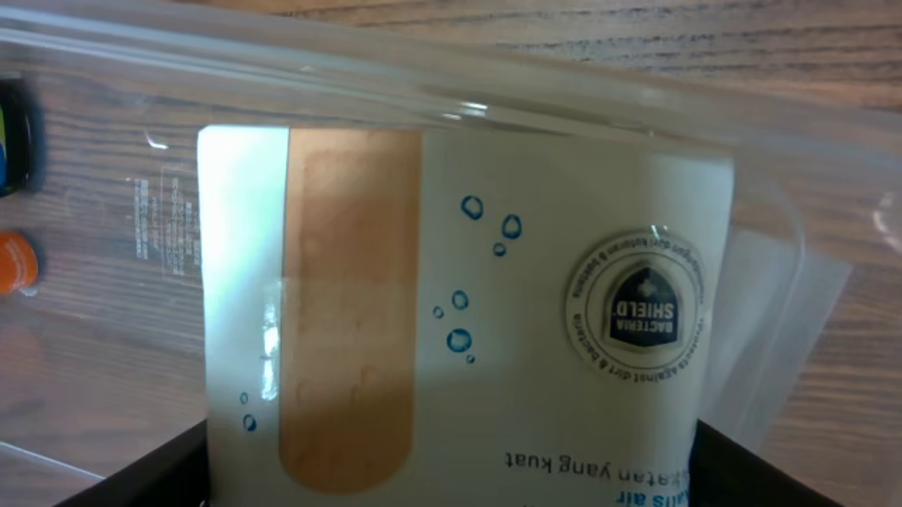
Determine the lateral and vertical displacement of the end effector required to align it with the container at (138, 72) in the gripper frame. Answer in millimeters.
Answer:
left 123 millimeters, up 61 millimeters
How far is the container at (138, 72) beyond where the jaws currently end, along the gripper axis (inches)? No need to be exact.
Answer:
5 inches
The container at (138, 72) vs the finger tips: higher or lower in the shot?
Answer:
higher
